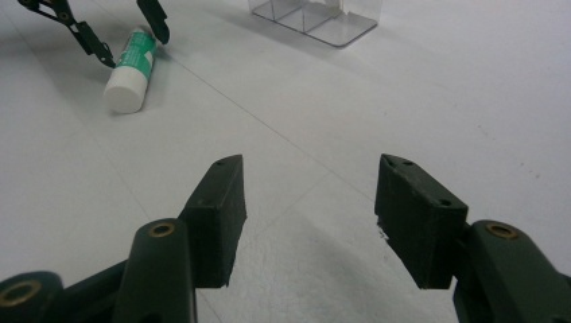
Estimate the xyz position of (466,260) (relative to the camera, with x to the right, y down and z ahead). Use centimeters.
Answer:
(4.2, 2.3, 6.7)

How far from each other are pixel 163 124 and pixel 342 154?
0.129 m

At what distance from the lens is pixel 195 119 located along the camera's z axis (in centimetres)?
21.1

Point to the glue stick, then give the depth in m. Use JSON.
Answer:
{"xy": [129, 69], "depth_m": 0.219}

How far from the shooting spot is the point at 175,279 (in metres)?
0.052

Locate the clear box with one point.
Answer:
(317, 18)

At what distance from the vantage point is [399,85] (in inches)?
8.35

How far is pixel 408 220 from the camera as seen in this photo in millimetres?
81

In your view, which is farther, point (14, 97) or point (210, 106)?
point (14, 97)

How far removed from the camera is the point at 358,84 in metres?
0.218

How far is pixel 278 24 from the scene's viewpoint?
0.950 feet

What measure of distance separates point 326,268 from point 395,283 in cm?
3.0

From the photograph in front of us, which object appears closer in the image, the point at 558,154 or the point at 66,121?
the point at 558,154

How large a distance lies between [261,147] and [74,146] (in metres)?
0.136

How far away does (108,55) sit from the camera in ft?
0.766

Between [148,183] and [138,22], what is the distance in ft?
0.801

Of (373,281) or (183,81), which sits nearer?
(373,281)

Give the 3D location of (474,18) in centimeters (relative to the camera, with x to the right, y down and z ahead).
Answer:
(17.0, -12.8, 26.1)

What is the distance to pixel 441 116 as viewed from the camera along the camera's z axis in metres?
0.189
